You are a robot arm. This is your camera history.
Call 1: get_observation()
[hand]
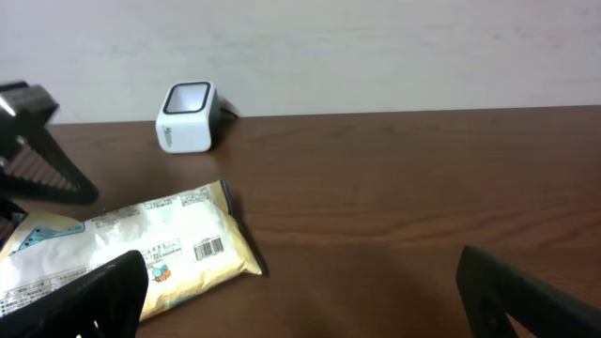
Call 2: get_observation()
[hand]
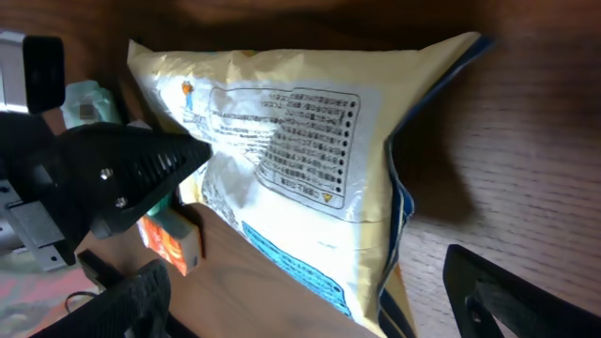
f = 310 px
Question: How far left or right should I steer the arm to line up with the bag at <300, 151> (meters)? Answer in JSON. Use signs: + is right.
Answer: {"right_m": 0.001}

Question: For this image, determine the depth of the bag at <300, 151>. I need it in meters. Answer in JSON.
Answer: {"estimate_m": 0.103}

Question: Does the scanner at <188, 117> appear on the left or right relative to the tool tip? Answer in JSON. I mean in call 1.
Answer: {"estimate": "left"}

